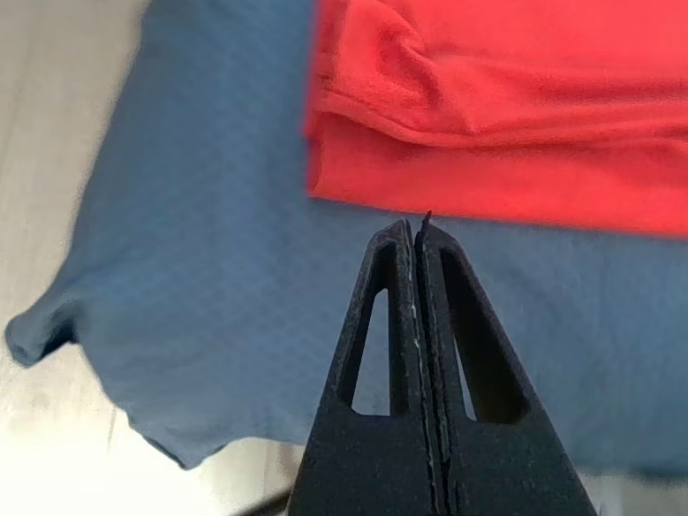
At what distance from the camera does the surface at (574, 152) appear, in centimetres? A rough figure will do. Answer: 24 centimetres
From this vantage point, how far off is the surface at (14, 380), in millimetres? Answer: 753 millimetres
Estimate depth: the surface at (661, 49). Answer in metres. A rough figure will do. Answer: 0.27 metres
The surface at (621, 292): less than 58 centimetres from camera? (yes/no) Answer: Yes
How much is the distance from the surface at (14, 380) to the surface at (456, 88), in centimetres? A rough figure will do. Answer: 74 centimetres
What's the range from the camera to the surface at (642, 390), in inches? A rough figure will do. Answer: 11 inches
